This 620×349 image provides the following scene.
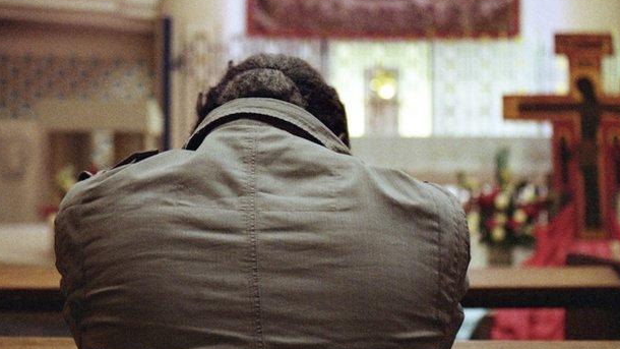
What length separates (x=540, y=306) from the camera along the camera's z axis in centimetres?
272

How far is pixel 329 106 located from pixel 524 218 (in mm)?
4436

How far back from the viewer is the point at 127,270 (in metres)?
1.27

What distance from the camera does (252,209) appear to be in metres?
1.26

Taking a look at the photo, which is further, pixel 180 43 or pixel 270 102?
pixel 180 43

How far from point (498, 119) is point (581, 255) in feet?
26.0

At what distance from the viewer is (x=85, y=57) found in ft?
38.6

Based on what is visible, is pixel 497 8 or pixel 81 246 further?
pixel 497 8

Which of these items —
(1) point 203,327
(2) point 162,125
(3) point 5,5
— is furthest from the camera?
(3) point 5,5

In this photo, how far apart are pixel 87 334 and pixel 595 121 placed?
5.53 meters

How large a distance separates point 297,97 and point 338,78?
34.5ft

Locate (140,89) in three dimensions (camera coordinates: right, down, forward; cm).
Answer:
(-218, -110, 1201)

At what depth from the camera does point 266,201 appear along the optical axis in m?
1.27

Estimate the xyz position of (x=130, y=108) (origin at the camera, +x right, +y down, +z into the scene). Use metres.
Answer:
(-1.39, -0.51, 7.21)

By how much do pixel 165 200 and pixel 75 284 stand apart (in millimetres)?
197

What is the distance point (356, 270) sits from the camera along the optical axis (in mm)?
1264

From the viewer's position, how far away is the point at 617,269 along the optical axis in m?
2.80

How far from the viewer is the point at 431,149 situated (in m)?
8.61

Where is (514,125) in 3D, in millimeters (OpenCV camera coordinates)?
(2408, -572, 11183)

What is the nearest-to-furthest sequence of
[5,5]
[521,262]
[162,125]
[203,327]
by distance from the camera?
[203,327] → [521,262] → [162,125] → [5,5]

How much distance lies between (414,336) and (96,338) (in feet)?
1.47

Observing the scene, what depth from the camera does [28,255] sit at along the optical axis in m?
6.44

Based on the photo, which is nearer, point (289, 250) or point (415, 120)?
point (289, 250)
